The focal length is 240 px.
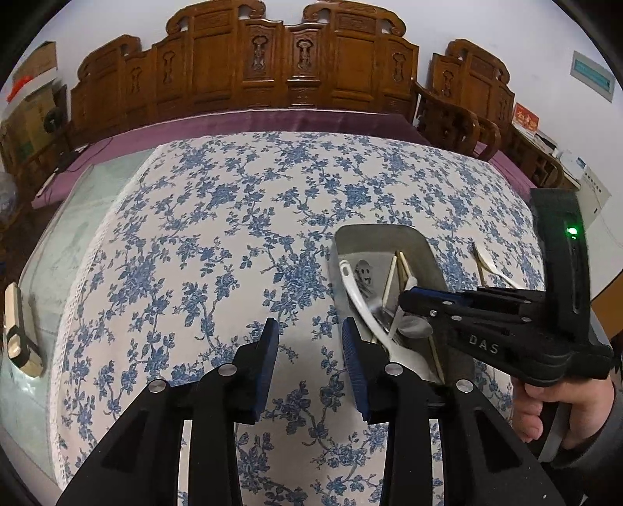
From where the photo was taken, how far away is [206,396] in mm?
64

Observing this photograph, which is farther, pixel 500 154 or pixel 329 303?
pixel 500 154

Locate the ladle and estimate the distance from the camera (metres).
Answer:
[360,300], 0.253 metres

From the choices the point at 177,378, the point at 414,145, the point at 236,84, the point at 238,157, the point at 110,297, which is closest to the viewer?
the point at 177,378

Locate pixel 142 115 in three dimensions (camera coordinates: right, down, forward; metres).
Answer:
(-0.931, -0.828, 0.876)

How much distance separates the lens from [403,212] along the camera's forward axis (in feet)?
1.28

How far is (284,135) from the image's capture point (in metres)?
0.53

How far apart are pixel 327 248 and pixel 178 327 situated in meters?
0.22

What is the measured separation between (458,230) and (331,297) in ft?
0.94

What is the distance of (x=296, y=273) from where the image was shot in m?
0.30

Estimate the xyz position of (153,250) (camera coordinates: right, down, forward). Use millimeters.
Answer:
(-234, -21, 301)

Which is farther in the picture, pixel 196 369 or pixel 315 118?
pixel 315 118

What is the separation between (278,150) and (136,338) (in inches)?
17.74

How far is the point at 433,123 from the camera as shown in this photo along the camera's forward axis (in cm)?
83.5

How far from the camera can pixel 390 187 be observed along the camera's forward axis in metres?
0.43

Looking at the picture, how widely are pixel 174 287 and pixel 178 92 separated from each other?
1200 millimetres

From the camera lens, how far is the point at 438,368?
232 millimetres

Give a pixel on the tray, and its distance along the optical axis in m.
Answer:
(384,238), 0.304 m

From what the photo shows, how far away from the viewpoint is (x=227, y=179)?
41.0 cm
